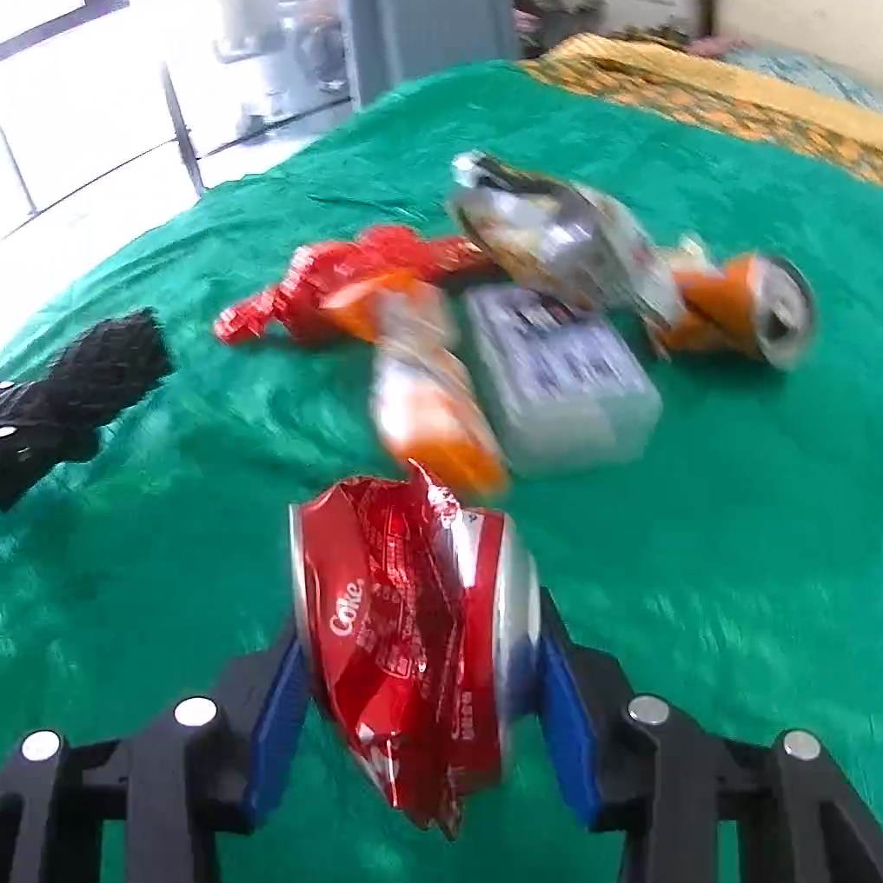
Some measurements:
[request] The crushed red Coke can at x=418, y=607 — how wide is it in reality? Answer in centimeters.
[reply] Something like 4.4 centimeters.
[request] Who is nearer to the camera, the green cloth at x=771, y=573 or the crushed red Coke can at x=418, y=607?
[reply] The crushed red Coke can is nearer.
